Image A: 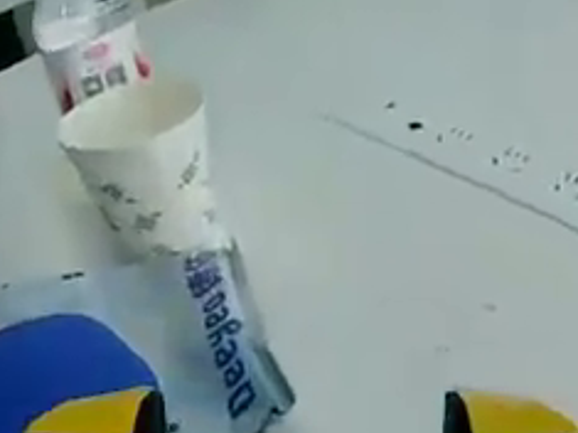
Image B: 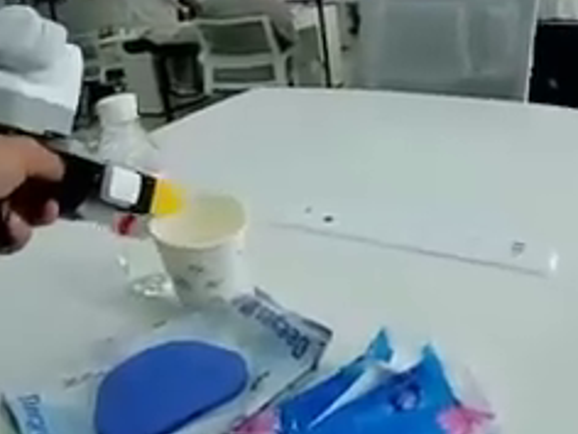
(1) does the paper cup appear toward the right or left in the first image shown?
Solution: left
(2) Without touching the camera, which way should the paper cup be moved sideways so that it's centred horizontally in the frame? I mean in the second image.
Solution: right
